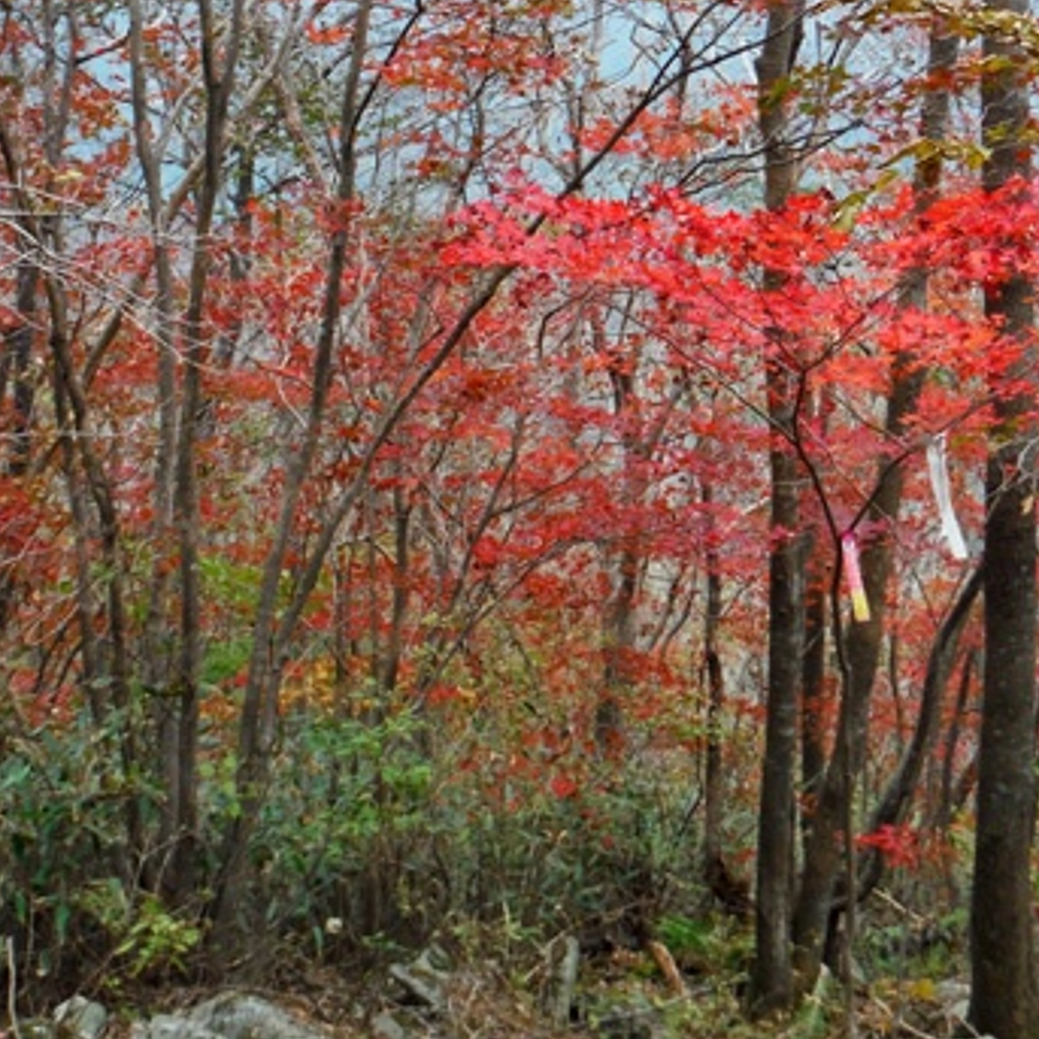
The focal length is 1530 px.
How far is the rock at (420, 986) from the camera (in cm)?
831.2
